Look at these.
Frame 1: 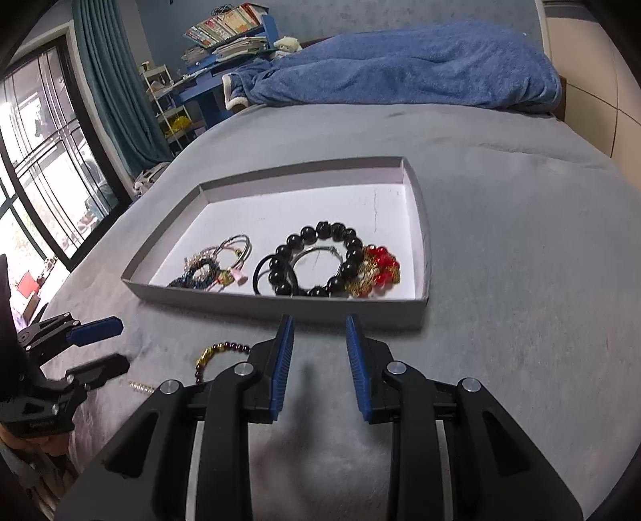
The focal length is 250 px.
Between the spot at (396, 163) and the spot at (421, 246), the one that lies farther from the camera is the spot at (396, 163).
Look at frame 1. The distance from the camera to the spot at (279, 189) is 308mm.
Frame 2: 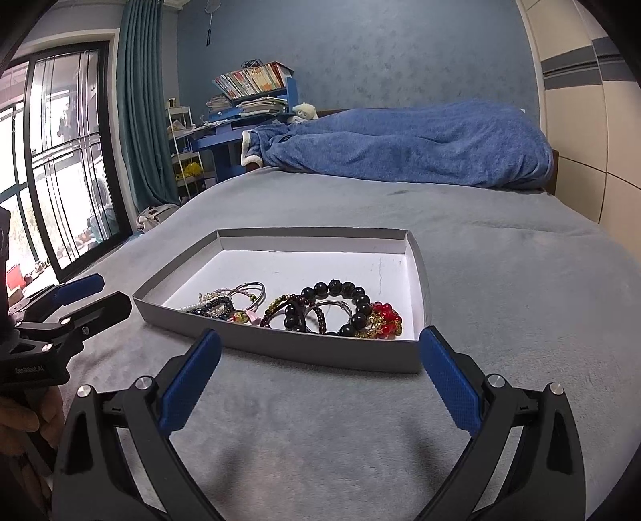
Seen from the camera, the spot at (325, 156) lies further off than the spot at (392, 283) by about 721mm.
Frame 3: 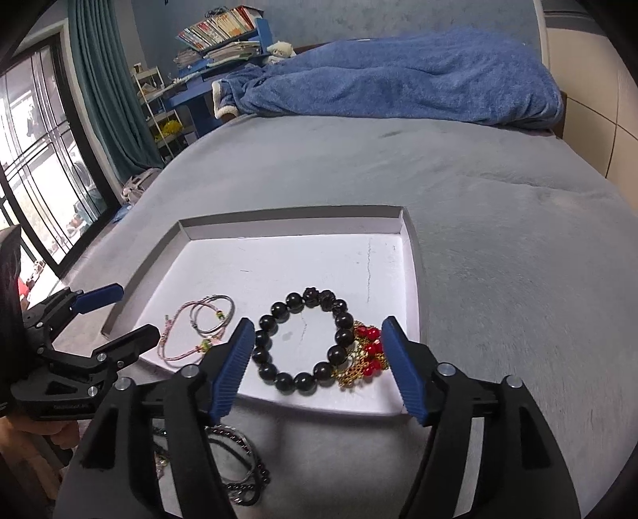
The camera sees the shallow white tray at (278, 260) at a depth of 256mm.
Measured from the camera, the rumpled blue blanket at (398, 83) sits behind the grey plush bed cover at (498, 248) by 434mm.
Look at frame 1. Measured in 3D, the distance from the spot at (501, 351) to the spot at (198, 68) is 2159mm.
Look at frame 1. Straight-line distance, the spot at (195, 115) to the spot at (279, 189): 2120mm.
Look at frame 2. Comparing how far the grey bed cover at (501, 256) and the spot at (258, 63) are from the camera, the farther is the spot at (258, 63).
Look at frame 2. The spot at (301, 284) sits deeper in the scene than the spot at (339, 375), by 112mm.
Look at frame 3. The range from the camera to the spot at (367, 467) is 110mm.
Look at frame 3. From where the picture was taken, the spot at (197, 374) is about 69mm away.
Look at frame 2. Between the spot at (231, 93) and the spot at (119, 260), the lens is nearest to the spot at (119, 260).
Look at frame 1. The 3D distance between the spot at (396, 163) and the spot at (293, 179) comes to 126mm.
